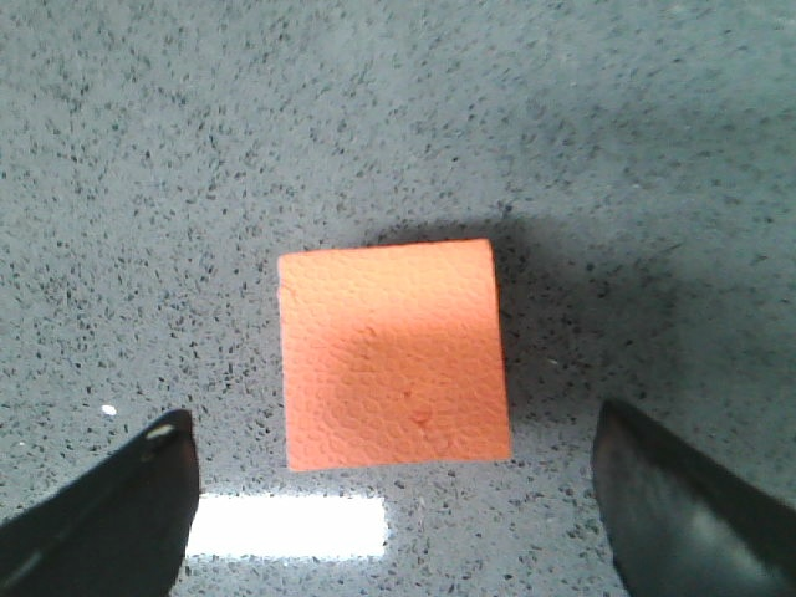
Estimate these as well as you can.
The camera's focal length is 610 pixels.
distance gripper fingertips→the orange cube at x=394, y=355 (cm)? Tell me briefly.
Around 5.2 cm to the orange cube at x=394, y=355.
